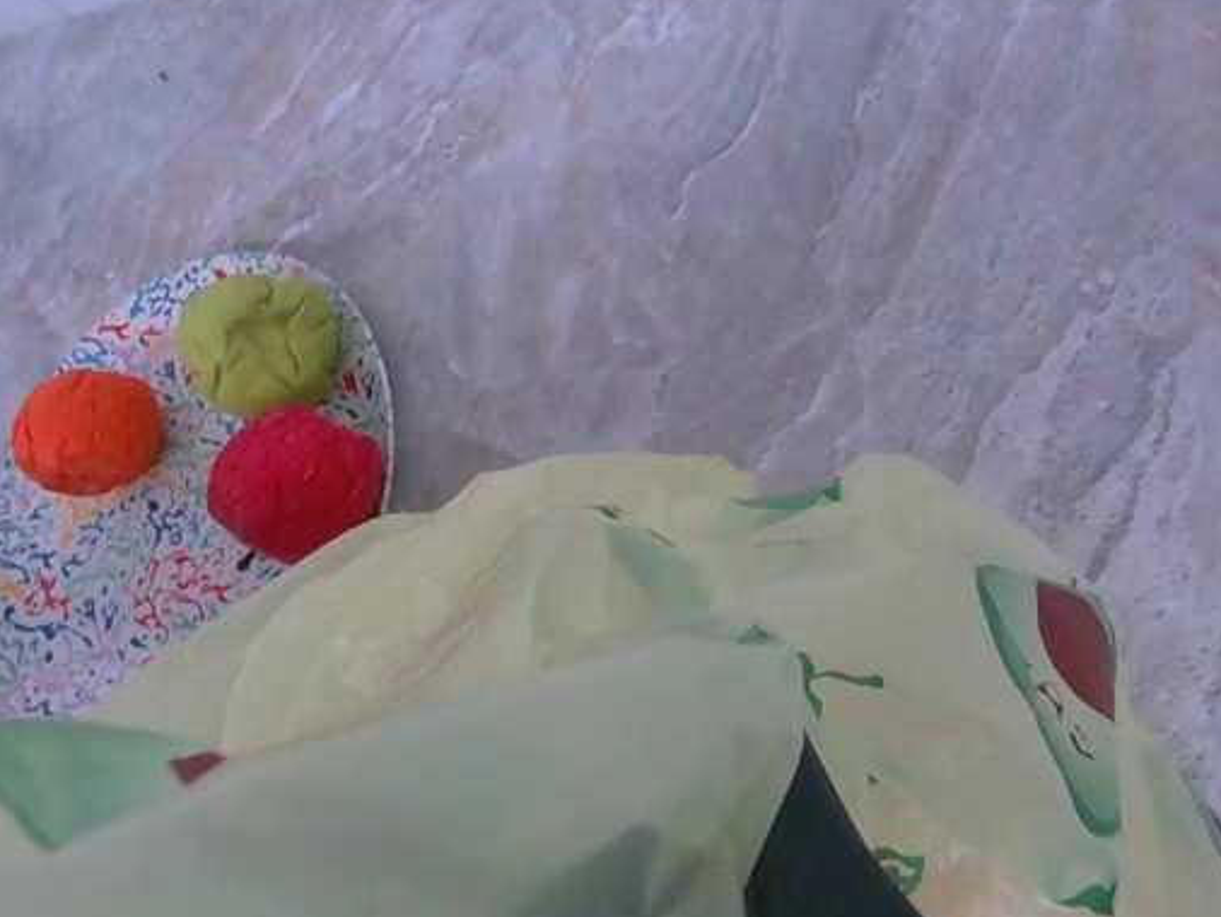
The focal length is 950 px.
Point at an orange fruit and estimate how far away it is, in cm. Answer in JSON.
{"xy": [90, 430], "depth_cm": 42.8}
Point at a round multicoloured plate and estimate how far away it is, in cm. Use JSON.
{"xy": [61, 597], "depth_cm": 46.5}
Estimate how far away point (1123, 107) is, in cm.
36.2
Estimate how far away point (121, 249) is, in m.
0.545
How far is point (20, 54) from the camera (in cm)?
65.6
